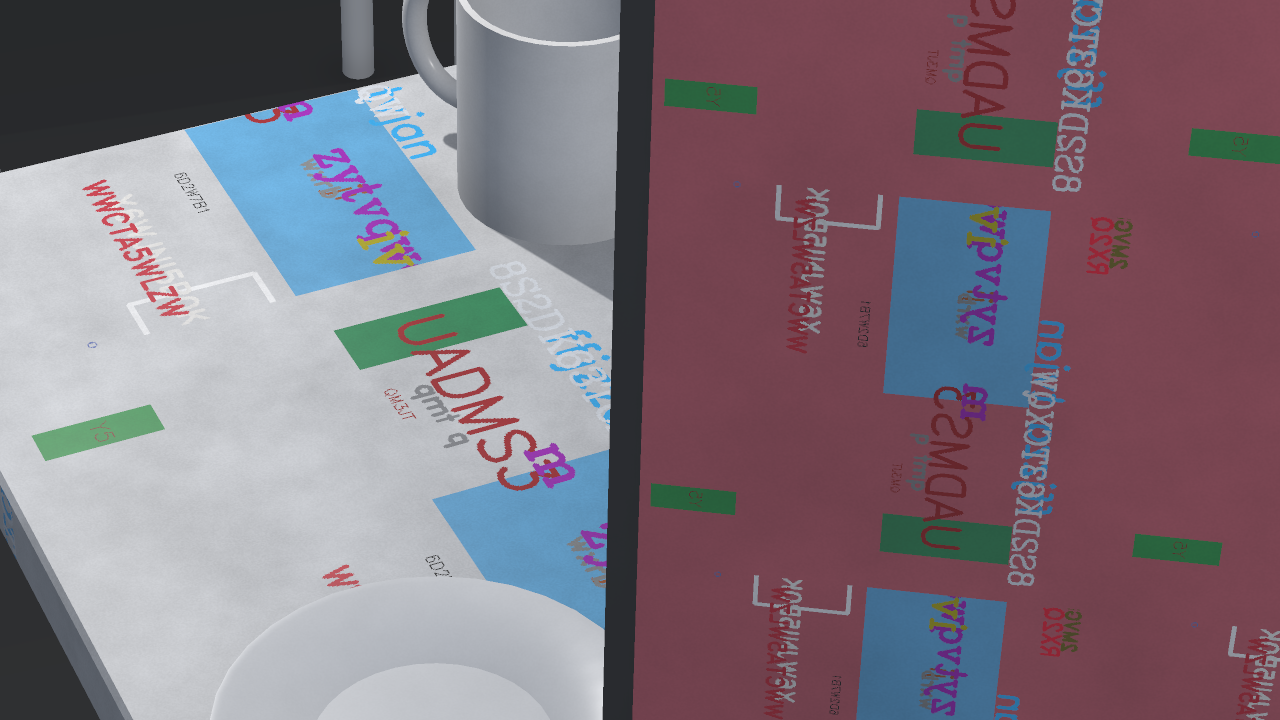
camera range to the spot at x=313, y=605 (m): 1.27
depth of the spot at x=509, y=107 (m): 1.43
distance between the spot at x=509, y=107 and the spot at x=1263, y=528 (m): 0.49
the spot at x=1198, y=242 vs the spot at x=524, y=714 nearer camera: spot at x=1198, y=242
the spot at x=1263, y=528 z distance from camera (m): 1.02
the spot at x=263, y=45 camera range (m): 3.29
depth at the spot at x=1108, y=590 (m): 1.04
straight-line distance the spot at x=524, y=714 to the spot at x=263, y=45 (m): 2.11
